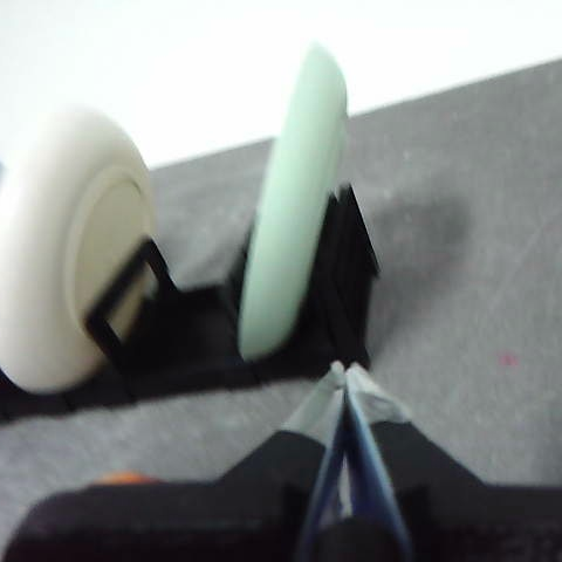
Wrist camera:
[request] The green plate seen at (296, 193), length end to end? [cm]
[reply] 17.7
[request] Determine the distance from the green plate seen at (296, 193) to the cream plate seen at (63, 246). [cm]
[reply] 15.6
